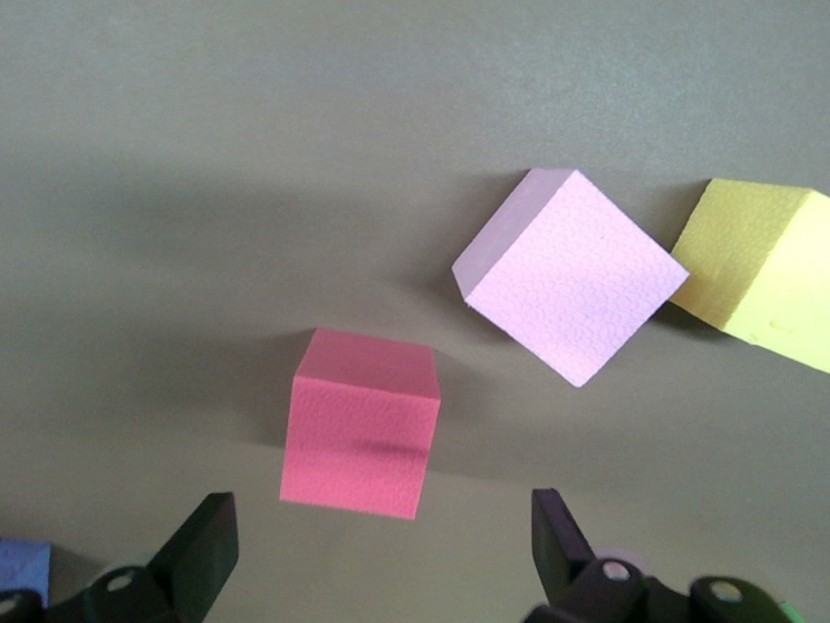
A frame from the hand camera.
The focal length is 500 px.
lateral correction for the yellow block @ (754,245) = Right
TCP lateral offset to the pink block @ (560,269) = Right: 0.063 metres
L/R of the purple block @ (23,558) w.r.t. gripper = Left
remaining stroke from the jaw tips to the pink block @ (560,269) = 0.025 metres
